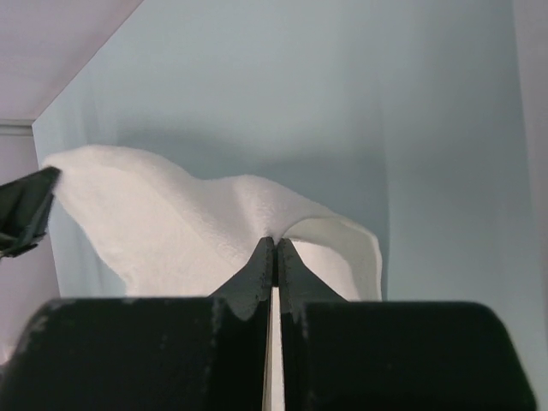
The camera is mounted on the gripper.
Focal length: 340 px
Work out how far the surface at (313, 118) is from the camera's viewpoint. 20.5 centimeters
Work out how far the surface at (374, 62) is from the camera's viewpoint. 17.4 centimeters
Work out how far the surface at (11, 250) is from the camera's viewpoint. 35.0 centimeters
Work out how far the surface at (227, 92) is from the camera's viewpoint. 25.4 centimeters
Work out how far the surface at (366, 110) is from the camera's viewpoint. 18.1 centimeters
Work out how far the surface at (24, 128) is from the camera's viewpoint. 72.7 centimeters
